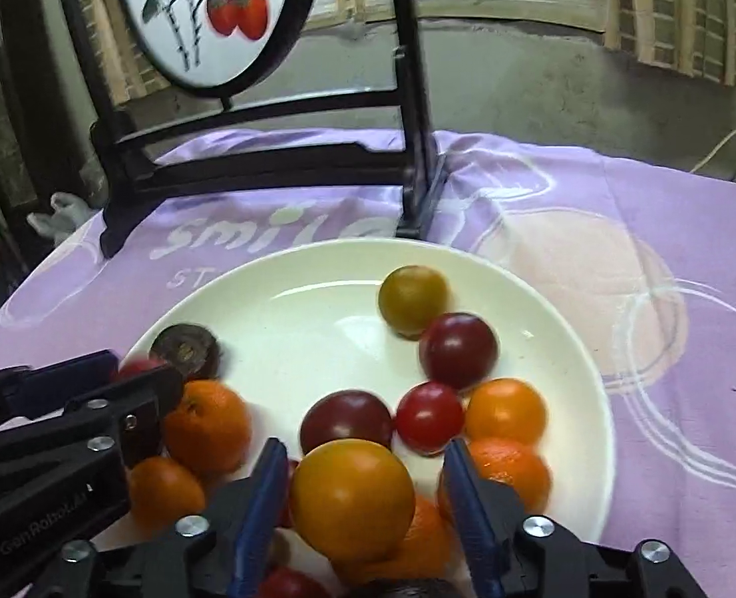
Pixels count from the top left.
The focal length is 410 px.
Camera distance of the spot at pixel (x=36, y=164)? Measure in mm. The camera is 1025 mm from the spot at pixel (x=36, y=164).
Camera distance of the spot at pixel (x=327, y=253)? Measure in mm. The camera is 267 mm from the spot at pixel (x=327, y=253).
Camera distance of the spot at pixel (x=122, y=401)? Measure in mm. The camera is 117 mm from the spot at pixel (x=122, y=401).
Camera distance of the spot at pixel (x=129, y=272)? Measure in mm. The camera is 345 mm from the spot at pixel (x=129, y=272).
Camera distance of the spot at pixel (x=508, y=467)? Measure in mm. The camera is 127 mm from the spot at pixel (x=508, y=467).
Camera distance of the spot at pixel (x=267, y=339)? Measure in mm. The camera is 247 mm from the spot at pixel (x=267, y=339).
